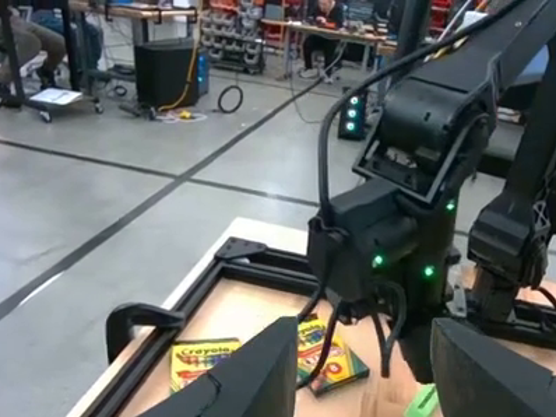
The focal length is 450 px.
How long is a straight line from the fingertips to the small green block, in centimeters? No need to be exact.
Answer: Close to 39 centimeters.
